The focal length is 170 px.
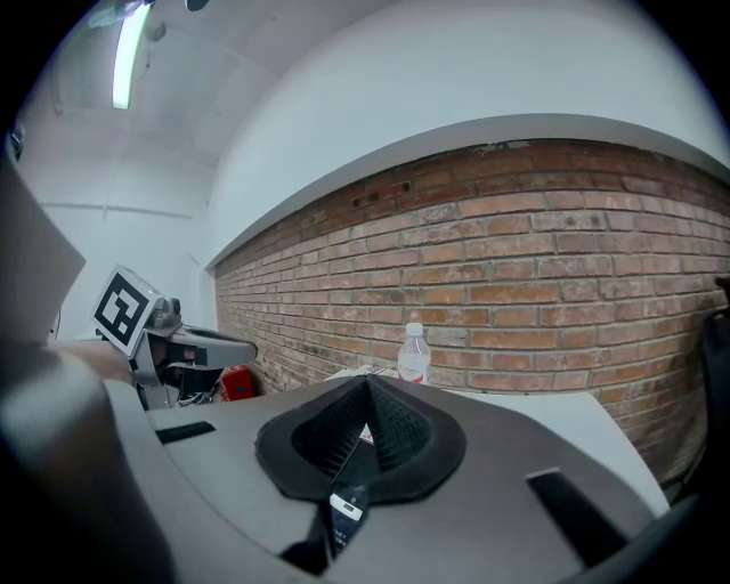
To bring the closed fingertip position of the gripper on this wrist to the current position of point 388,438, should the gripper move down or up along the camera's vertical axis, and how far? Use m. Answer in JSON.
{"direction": "down", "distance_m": 0.032}

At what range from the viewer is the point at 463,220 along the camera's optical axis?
41.7 centimetres

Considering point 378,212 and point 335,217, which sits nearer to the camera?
point 378,212

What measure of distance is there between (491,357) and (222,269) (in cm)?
231.7

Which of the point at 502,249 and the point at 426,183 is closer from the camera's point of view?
the point at 502,249

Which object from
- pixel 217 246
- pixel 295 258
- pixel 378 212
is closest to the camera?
pixel 378 212

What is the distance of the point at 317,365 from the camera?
72.9 cm

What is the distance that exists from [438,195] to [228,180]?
6.151 ft

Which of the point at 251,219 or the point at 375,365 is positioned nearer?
the point at 375,365

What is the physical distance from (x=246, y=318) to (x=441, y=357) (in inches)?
53.77

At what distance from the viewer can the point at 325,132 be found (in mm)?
501

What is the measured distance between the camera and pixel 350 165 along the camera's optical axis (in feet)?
1.52

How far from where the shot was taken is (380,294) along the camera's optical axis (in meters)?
0.56

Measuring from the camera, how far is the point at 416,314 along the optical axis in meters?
0.49

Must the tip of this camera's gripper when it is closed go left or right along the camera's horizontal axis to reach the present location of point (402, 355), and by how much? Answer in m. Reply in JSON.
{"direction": "right", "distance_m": 0.079}

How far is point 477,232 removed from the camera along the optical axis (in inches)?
15.71

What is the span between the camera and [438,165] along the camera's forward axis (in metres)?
0.44

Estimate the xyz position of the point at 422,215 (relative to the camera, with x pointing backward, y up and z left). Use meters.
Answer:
(-0.479, 0.223, -0.169)

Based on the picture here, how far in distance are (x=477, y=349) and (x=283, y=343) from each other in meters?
0.91

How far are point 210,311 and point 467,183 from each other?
278.3cm

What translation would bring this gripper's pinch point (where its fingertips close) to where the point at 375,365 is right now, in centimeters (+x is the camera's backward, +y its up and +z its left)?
(-46.1, -21.1, -4.0)

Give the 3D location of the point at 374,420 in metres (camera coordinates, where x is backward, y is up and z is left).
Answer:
(-0.092, -0.081, -0.005)

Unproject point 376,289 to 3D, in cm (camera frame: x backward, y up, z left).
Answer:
(-56.4, 0.1, -3.5)

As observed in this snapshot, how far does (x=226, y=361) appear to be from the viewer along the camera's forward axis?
15.4 centimetres

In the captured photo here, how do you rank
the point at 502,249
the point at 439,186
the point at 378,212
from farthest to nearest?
the point at 378,212, the point at 439,186, the point at 502,249

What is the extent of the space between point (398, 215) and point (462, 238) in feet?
0.69

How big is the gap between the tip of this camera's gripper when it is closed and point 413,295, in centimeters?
42.0
